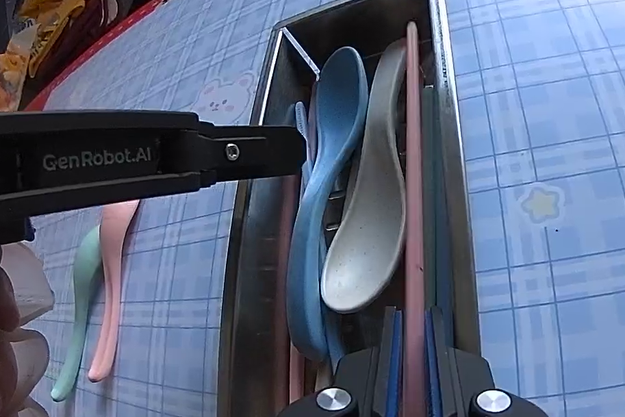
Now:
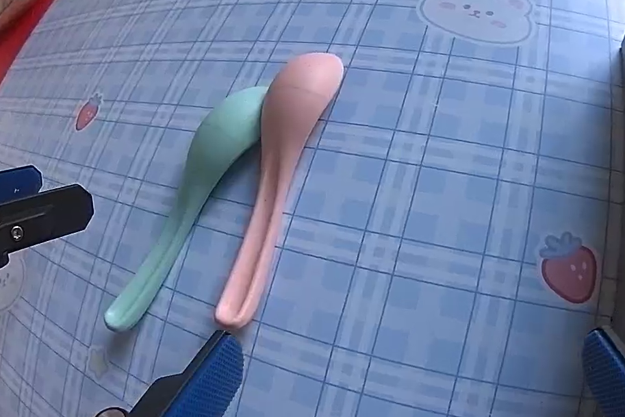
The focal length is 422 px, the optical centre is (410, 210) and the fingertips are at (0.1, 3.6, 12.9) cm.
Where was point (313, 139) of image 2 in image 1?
[128, 248]
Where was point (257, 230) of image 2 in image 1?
[106, 318]
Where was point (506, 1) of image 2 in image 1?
[237, 84]
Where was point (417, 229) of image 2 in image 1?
[176, 291]
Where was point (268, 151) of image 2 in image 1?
[105, 265]
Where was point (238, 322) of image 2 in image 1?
[99, 380]
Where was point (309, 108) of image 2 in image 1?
[117, 229]
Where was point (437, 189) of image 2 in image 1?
[185, 259]
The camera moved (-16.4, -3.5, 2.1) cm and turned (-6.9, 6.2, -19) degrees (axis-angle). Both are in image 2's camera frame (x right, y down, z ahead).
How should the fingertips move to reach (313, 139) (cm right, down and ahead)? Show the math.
Same point in image 1: (128, 248)
Lens distortion: too large to triangulate
Estimated depth ~ 19.9 cm
Right of the camera = (x - centre x) * depth / focal length = (313 - 410) * 19.9 / 422 = -4.6 cm
Down from the camera = (y - centre y) * depth / focal length = (139 - 210) * 19.9 / 422 = -3.3 cm
From the fingertips = (right, down, depth) - fingertips = (-4.6, -3.3, 19.9) - (0.1, 3.6, 12.9) = (-4.7, -6.9, 7.0) cm
If I closed now, would that point be between the fingertips? no
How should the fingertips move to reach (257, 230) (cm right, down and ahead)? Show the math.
Same point in image 1: (106, 318)
Lens distortion: too large to triangulate
Estimated depth ~ 17.7 cm
Right of the camera ~ -6.7 cm
Down from the camera ~ 0.9 cm
From the fingertips = (right, down, depth) - fingertips = (-6.7, 0.9, 17.7) - (0.1, 3.6, 12.9) = (-6.8, -2.7, 4.8) cm
If I closed now, would that point be between the fingertips? no
